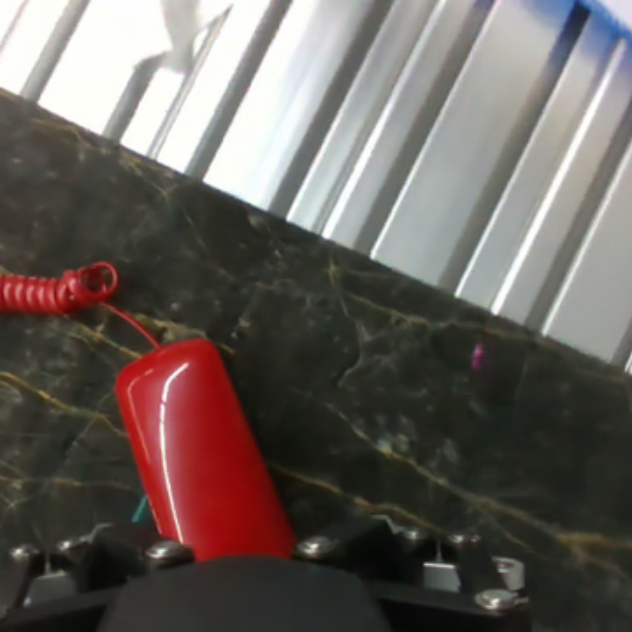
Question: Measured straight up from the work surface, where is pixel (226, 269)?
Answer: approximately 0.0 in

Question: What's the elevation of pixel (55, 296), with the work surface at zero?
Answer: approximately 0.8 in

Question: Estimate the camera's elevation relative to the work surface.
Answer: approximately 13.4 in

